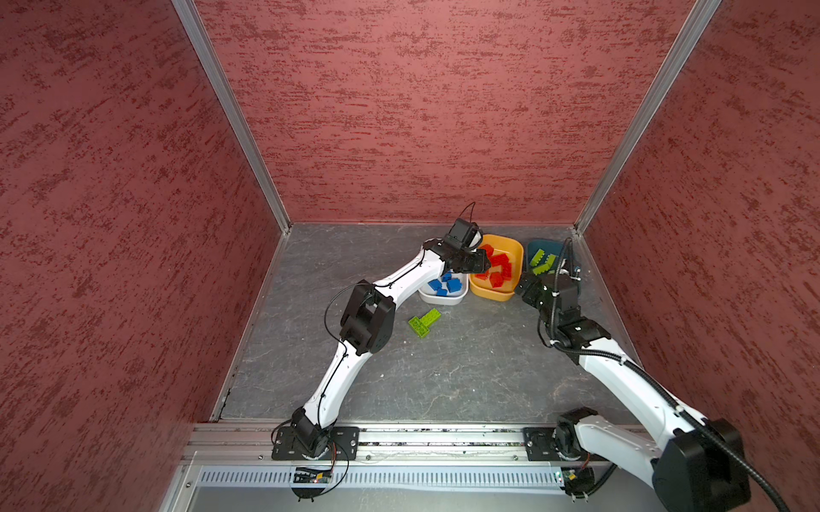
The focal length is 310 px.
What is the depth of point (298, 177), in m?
1.11
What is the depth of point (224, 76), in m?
0.84
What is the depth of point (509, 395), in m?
0.83
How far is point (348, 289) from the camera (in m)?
1.05
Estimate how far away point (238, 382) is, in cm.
84.7
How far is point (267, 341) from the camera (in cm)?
92.7
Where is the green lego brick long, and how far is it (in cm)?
(430, 318), 96.3 cm
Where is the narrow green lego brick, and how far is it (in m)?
(418, 326), 0.942 m
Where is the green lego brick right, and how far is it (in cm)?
(550, 262), 108.8 cm
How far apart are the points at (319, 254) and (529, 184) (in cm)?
81.1
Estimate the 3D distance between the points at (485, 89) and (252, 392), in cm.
104.6
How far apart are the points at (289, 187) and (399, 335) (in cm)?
67.8
